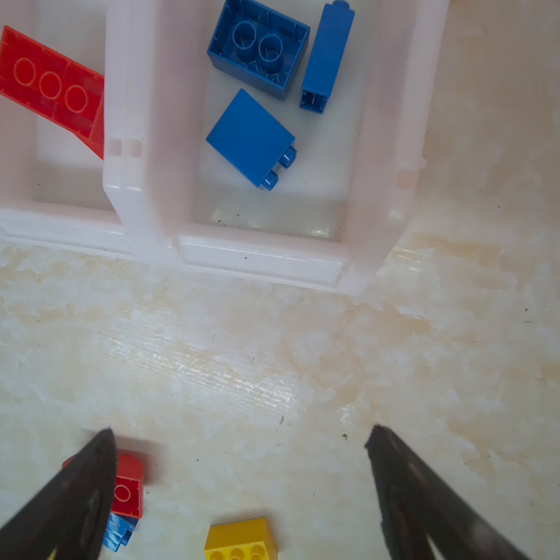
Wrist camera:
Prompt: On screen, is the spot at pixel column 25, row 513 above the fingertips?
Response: no

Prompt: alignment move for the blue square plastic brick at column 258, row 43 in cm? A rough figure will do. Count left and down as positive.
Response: (-1, -11)

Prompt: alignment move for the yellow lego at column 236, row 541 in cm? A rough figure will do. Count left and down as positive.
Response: (+0, +19)

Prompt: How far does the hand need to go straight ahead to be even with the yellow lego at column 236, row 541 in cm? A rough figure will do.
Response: 6

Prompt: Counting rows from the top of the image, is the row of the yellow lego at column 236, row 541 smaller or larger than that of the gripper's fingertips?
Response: larger

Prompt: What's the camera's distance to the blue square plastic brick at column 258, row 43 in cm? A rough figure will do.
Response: 17

